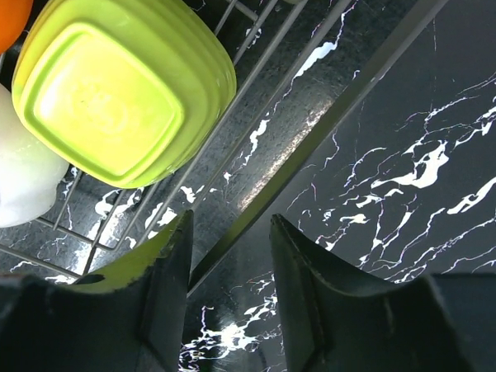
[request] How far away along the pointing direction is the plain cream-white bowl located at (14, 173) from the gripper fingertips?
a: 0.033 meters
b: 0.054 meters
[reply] a
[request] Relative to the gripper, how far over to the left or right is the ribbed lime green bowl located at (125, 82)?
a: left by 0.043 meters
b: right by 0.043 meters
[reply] a
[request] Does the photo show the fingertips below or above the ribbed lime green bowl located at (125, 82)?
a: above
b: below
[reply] b
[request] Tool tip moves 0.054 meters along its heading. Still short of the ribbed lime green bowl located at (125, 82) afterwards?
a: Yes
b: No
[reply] b
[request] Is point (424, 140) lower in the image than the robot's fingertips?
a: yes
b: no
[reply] b
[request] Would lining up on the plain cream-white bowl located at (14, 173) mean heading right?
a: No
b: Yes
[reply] a
